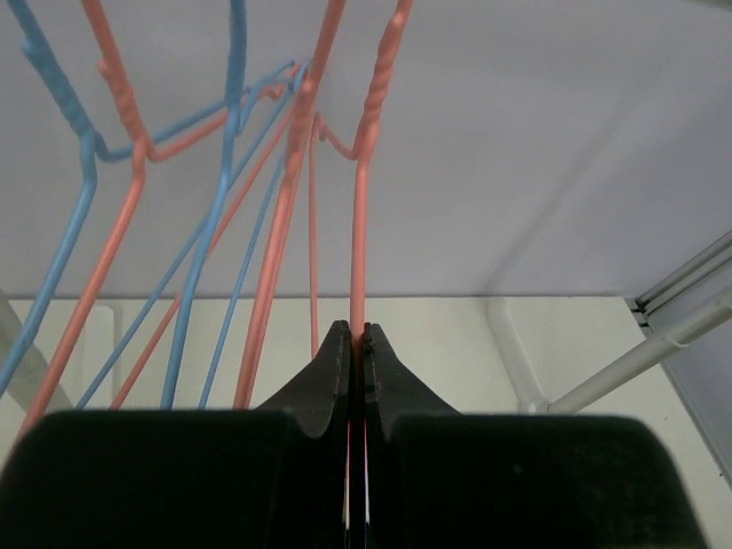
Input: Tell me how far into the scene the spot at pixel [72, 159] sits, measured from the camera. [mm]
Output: 383 mm
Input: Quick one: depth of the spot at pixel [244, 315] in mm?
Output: 589 mm
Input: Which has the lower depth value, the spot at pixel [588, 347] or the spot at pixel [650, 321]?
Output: the spot at pixel [588, 347]
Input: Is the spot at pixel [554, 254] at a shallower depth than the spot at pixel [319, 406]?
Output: no
